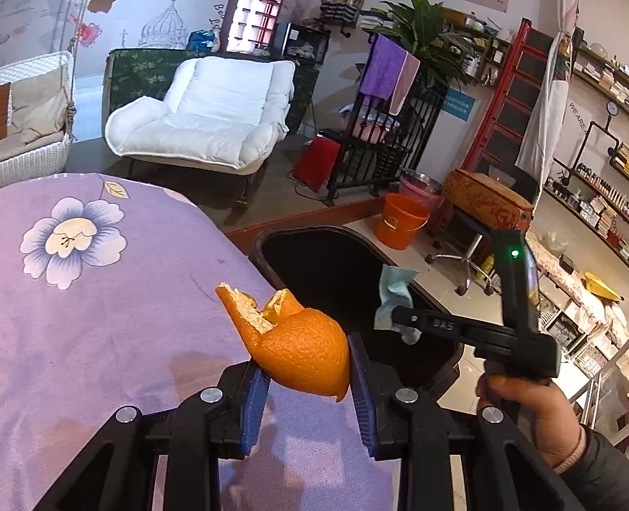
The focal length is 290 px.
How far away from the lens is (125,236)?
261 mm

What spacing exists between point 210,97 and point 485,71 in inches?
73.76

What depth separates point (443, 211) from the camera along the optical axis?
1.888 metres

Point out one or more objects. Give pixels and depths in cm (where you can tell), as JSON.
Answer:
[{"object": "bin", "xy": [290, 233], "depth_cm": 43.2}, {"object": "purple flowered tablecloth", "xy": [73, 328], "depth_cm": 16.9}, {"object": "tissue", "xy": [394, 285]}, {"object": "white armchair", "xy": [210, 115]}]

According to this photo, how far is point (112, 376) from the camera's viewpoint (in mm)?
153

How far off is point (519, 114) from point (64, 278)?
219.7 centimetres

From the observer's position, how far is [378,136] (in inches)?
63.16

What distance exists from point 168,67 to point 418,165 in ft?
6.806

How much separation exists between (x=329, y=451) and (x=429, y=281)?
5.053 ft

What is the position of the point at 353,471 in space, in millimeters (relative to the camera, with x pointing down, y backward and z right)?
(136, -146, 25)

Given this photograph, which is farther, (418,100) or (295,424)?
(418,100)

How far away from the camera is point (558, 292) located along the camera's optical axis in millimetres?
1361

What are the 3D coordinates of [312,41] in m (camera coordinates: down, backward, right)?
(-2.124, -2.312, -0.015)

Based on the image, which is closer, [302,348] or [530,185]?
[302,348]

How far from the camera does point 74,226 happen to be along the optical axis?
0.240m

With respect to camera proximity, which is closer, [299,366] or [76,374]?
[299,366]

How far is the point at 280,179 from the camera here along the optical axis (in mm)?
1740

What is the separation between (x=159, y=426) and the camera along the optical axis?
0.063m
